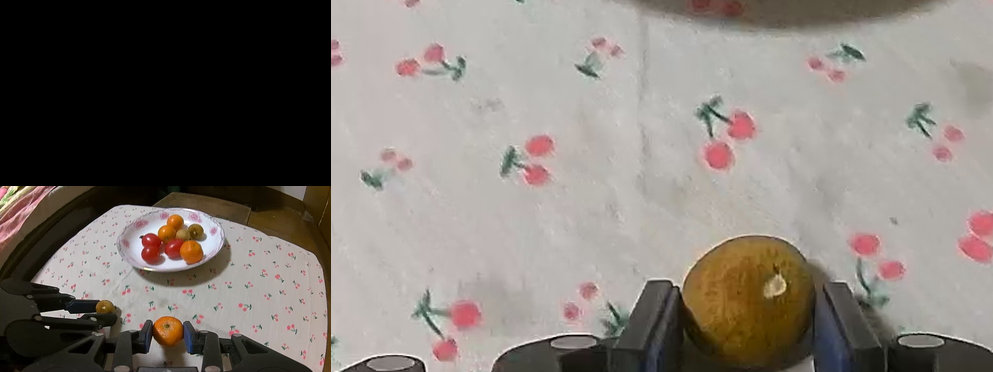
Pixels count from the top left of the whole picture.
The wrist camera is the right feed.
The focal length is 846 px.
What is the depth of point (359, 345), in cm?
16.7
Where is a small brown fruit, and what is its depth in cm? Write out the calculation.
Pixel: (748, 302)
Edges: (735, 368), (761, 235)
Size in pixels = √((761 − 735)² + (368 − 235)²) = 136 px
True size ≈ 2.5 cm
Depth = focal length × true size ÷ size in pixels = 846 × 2.5 ÷ 136 = 15.6 cm
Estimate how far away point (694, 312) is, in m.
0.148
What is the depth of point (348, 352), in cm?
16.6
